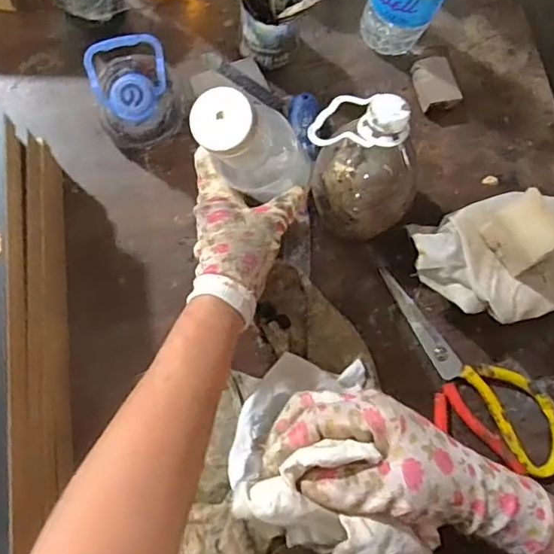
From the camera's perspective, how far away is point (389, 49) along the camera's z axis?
55.9 centimetres

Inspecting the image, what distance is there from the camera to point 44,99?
51.8 cm

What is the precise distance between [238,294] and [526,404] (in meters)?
0.29

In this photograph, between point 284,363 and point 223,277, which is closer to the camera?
point 223,277

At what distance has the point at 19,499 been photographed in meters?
0.35

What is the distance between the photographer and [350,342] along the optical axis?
483 millimetres

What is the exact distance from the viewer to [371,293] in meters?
0.51

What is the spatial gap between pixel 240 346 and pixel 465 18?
442 millimetres

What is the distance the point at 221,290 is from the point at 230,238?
38mm

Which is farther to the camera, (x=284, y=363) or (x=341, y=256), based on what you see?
(x=341, y=256)

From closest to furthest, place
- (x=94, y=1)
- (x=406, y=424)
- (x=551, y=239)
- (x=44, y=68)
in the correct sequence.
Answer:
(x=406, y=424) < (x=551, y=239) < (x=94, y=1) < (x=44, y=68)

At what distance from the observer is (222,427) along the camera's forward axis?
47.6 cm

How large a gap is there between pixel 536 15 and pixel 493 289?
674 millimetres

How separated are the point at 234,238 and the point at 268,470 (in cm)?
15.2

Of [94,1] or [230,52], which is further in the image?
[230,52]

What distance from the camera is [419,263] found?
0.47 m

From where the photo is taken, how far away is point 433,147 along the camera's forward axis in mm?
537

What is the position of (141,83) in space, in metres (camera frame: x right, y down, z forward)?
(-0.114, -0.164, 0.432)

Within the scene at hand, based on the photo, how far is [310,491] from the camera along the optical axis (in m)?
0.33

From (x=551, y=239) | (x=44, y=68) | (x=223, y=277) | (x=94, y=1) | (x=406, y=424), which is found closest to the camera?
(x=406, y=424)

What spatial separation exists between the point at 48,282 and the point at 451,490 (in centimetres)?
32.8

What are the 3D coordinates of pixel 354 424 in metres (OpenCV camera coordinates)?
(0.044, 0.084, 0.336)

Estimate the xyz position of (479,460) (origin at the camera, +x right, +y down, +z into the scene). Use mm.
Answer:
(121, 107, 349)
